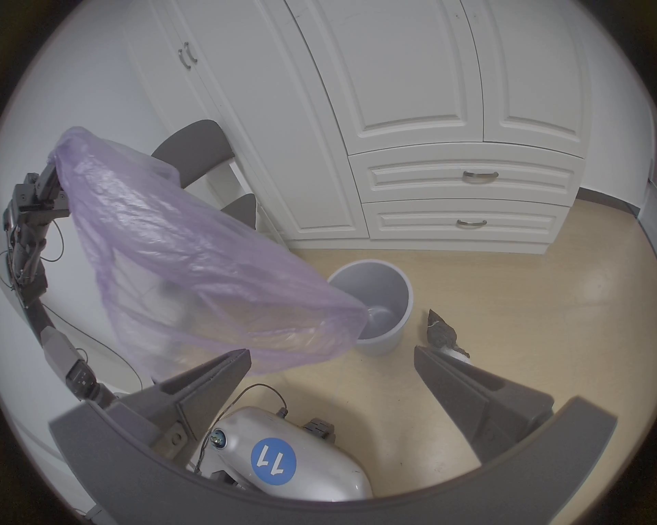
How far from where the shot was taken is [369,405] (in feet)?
1.401

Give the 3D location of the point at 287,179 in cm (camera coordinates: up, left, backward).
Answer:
(32.8, 16.1, -64.7)

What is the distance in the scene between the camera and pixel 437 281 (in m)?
0.604

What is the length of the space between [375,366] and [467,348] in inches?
11.59

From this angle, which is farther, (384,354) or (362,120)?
(384,354)

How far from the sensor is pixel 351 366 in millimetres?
523

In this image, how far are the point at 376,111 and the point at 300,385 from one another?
0.865m

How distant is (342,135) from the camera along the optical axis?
1.494 ft

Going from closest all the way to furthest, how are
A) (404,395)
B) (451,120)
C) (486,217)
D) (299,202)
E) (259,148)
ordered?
(451,120), (404,395), (486,217), (259,148), (299,202)

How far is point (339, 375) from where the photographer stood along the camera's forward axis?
517 millimetres

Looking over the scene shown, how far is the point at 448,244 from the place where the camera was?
63.6 centimetres

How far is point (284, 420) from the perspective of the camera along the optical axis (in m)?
0.301

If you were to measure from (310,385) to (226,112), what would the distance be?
1.003 m

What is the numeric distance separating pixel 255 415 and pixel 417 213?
759 millimetres

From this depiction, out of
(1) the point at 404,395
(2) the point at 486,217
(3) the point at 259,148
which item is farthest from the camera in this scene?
(3) the point at 259,148

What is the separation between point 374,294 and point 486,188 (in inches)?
19.49

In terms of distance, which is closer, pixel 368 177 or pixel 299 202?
pixel 368 177

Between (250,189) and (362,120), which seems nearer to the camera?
(362,120)

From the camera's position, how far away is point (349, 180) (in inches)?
22.64

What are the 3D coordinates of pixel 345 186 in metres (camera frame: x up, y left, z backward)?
(0.272, -0.060, -0.597)

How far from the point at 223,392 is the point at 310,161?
0.643 metres

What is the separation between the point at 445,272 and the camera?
24.19 inches

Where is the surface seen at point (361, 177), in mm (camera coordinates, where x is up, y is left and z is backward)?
(283, -111, -551)
